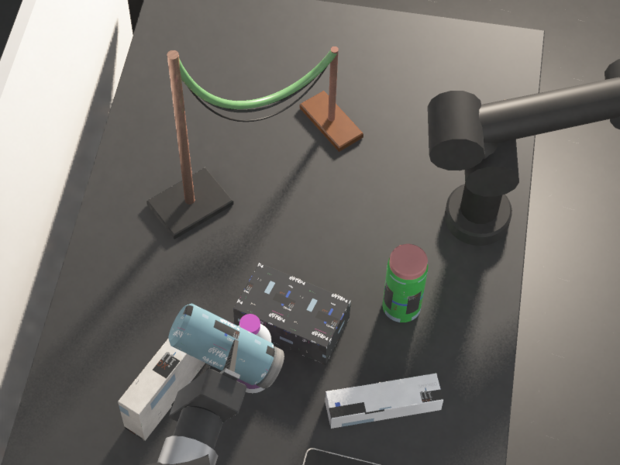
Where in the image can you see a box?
(384, 401)

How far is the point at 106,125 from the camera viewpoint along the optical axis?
2298 millimetres

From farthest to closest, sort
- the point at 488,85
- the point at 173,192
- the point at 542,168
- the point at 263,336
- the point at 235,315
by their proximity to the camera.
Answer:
the point at 542,168, the point at 488,85, the point at 173,192, the point at 235,315, the point at 263,336

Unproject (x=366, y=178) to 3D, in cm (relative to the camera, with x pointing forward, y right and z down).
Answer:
(224.6, 9.7, -9.3)

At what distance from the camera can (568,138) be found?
3118mm

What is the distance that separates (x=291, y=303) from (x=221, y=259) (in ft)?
0.572

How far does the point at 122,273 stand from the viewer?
2.140 meters

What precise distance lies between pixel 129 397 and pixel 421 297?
1.575ft

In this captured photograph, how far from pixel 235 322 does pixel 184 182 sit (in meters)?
0.250

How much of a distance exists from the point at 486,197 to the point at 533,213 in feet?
3.088

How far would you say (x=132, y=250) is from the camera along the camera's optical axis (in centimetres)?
216.3

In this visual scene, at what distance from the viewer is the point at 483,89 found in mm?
2352

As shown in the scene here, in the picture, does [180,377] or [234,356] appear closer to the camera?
[234,356]

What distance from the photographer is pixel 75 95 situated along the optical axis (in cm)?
229.0

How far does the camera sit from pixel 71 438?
1.985 metres

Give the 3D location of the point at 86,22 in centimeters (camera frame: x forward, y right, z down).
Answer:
(229.1, -39.2, -36.7)

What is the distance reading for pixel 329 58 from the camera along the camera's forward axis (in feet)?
7.016

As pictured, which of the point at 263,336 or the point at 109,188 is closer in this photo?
the point at 263,336
